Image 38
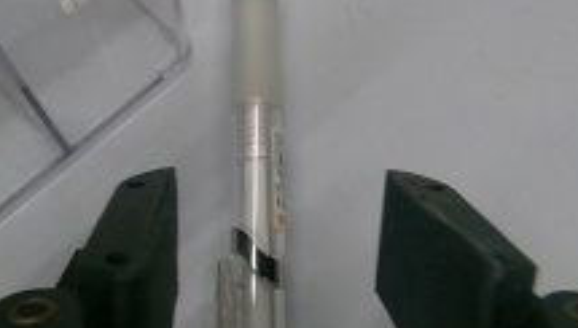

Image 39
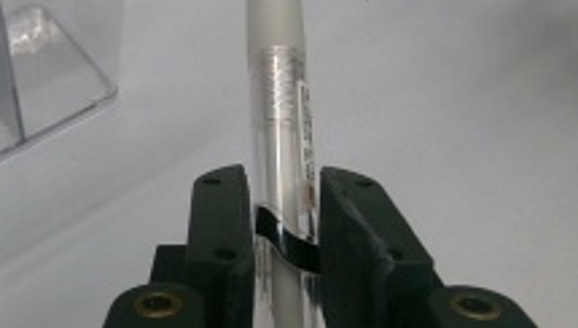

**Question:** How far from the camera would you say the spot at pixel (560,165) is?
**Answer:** 27.0 cm

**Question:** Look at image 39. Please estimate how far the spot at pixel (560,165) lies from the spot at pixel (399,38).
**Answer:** 9.2 cm

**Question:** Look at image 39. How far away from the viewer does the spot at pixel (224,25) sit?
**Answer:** 25.8 cm

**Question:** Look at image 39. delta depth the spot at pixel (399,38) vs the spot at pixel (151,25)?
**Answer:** 3.9 cm

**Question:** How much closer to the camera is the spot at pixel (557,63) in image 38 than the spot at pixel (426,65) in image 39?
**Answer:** 12.4 cm

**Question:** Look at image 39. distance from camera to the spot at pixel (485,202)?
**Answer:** 24.5 cm

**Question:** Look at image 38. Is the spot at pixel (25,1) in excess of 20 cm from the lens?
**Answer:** nope

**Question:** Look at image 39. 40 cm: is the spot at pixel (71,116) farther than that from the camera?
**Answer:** nope

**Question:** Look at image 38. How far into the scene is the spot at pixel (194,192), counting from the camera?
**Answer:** 13.8 cm

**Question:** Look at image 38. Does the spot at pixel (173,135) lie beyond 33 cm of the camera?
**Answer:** nope

